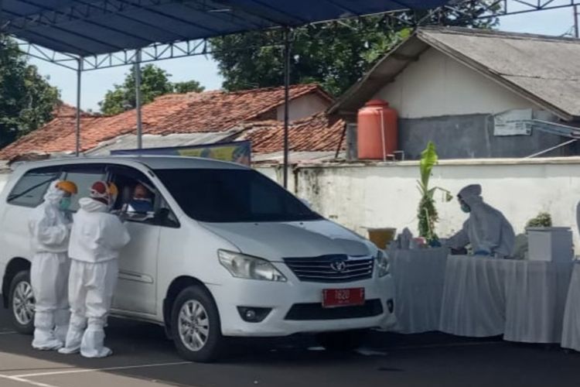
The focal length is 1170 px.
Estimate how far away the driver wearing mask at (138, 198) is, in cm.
1151.6
